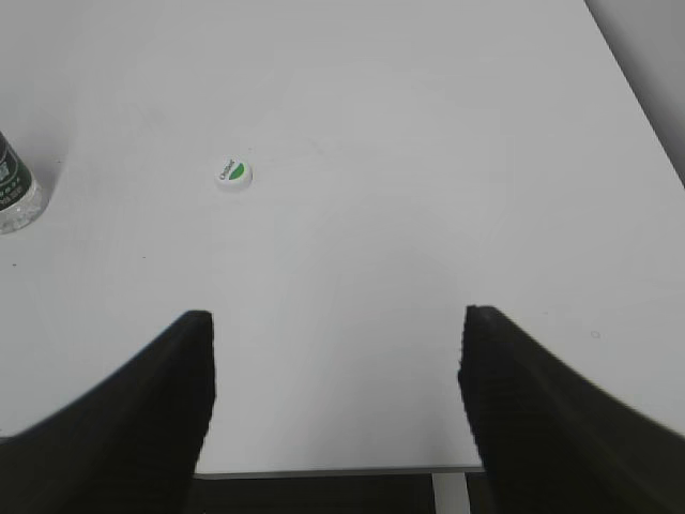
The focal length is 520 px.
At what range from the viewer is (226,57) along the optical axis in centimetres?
56.4

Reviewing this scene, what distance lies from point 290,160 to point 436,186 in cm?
13.3

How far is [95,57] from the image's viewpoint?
558mm

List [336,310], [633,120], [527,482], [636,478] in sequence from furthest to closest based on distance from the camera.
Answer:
[633,120], [336,310], [527,482], [636,478]

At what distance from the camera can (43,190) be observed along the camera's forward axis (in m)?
0.45

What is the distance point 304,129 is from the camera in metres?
0.50

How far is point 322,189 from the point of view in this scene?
458 mm

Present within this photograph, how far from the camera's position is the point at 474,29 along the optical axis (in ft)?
1.97

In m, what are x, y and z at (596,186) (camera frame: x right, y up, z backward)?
(0.222, 0.045, -0.466)

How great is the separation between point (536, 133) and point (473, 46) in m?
0.14

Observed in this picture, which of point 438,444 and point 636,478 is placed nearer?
point 636,478

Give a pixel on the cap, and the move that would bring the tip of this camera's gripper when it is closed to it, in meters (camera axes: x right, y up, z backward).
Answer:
(234, 172), offset (-0.095, 0.082, -0.337)

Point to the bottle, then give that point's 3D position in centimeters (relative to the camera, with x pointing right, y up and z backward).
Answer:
(14,194), at (-25.7, 3.4, -41.2)

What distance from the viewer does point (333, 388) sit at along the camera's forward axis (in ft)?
1.16

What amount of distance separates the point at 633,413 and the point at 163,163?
0.46m

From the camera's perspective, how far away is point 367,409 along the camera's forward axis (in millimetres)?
347

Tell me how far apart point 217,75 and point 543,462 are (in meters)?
0.53

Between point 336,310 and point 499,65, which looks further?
point 499,65

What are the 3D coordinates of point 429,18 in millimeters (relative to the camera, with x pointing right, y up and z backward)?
(98, 254, -613)
